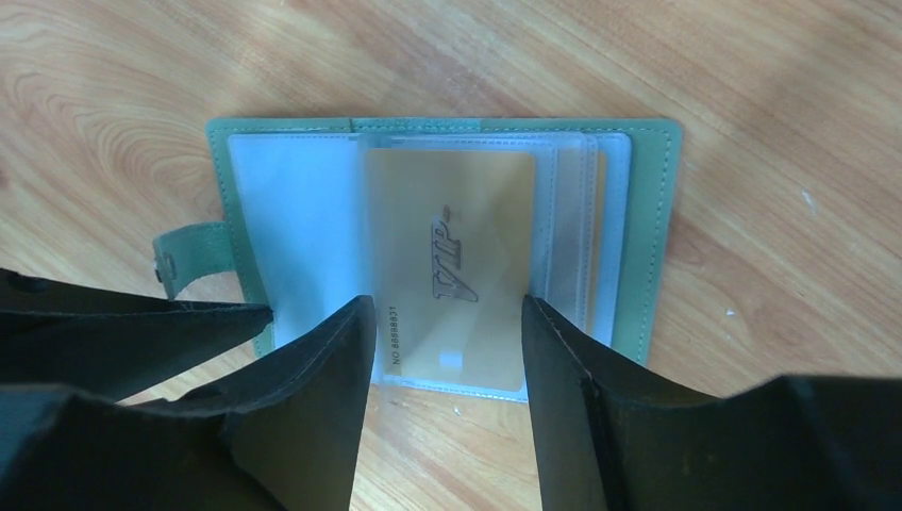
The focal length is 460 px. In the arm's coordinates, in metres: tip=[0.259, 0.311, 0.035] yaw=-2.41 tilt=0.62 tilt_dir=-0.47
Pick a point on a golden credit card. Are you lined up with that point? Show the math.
Golden credit card: at (457, 256)
Going straight down, the gripper lands at: (441, 290)
Offset right in the image ≈ 0.006 m
Offset up in the image ≈ 0.013 m
Image right, in the arm's axes = (cos(yaw), sin(yaw)) = (cos(-2.41), sin(-2.41)) = (-0.744, -0.668)
Image up, in the arm's axes = (-sin(yaw), cos(yaw)) = (0.668, -0.744)
Move = offset right · image right + offset up · image up = 0.006 · (-0.744, -0.668) + 0.013 · (0.668, -0.744) = (0.004, -0.014) m
Target = tip + move = (0.259, 0.311) + (0.004, -0.014) = (0.263, 0.297) m
Length of the move = √(0.004² + (-0.014)²) = 0.015 m
Lined up (within 0.02 m)? 0.015 < 0.02, so yes
